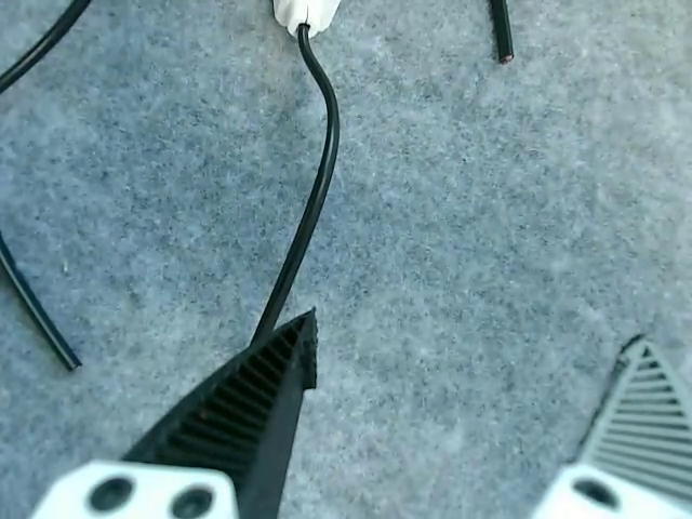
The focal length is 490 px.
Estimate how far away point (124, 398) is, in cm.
21.2
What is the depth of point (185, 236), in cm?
22.2
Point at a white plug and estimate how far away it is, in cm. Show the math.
Pixel: (292, 16)
Endpoints: (276, 18), (332, 18)
Span in pixels = 332 - 276 = 56 px
Actual span ≈ 2.7 cm
Depth = focal length · actual span / span in pixels = 490 · 2.7 / 56 = 23.6 cm
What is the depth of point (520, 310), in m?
0.225
